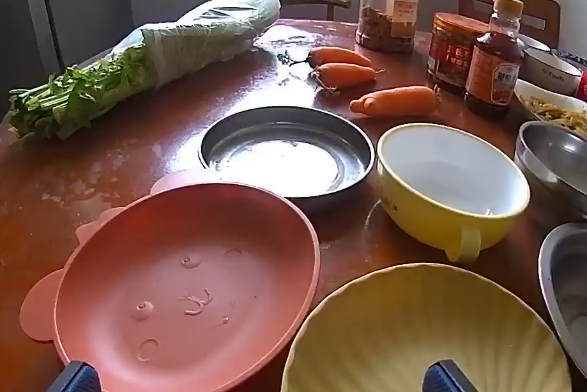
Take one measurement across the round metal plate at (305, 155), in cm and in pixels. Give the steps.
Real size ≈ 13.4 cm
Edges: (215, 123), (364, 178)
Size in the image = sqrt((364 - 215)^2 + (178 - 123)^2) = 159 px
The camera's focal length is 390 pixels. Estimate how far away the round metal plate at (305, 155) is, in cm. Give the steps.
Distance = focal length * real size / size in the image = 390 * 13.4 / 159 = 32.9 cm
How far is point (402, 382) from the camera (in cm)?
18.0
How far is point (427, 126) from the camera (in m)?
0.276
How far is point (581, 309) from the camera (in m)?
0.205
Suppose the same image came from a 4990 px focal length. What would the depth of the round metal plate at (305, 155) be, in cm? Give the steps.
Distance = focal length * real size / size in the image = 4990 * 13.4 / 159 = 420.5 cm
